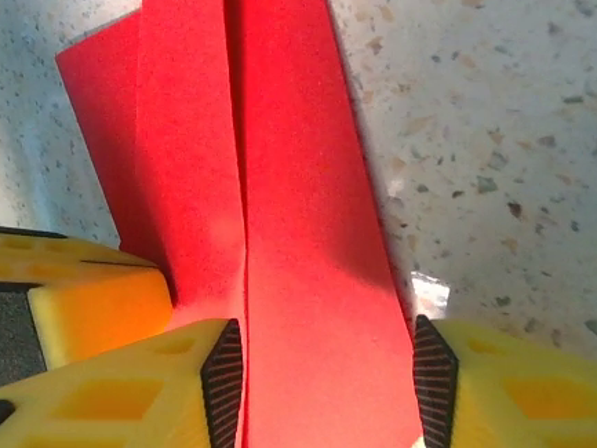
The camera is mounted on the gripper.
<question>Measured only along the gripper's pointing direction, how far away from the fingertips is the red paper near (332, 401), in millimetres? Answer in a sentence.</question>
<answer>Along where the gripper points, the separation between its tips and the red paper near (332, 401) is 13 mm.</answer>
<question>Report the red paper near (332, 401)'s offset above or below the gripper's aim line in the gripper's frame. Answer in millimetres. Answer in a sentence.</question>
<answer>The up/down offset of the red paper near (332, 401) from the tool axis, in gripper coordinates, is 31 mm down.</answer>
